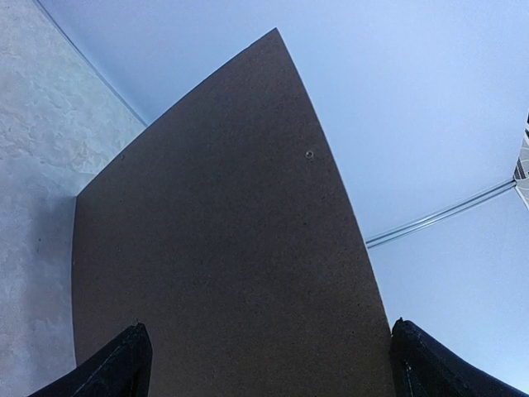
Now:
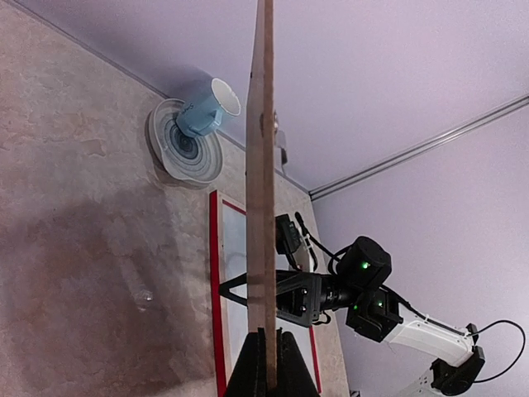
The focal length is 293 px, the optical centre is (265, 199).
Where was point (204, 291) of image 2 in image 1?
hidden
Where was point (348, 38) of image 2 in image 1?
[355, 116]
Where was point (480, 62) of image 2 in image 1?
[472, 148]
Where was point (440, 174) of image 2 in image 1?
[422, 257]
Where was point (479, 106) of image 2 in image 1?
[465, 191]
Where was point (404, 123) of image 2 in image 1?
[392, 205]
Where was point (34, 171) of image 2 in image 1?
[25, 191]
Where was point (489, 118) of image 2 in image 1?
[473, 203]
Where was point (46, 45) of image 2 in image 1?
[62, 61]
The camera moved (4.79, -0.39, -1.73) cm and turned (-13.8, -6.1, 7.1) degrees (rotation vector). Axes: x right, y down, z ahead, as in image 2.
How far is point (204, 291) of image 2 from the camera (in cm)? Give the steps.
In image 1: hidden, so can't triangulate
Depth ≈ 45.8 cm
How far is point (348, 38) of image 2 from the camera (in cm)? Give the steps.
In image 1: (355, 116)
Lens distortion: too large to triangulate
Depth ≈ 50.9 cm
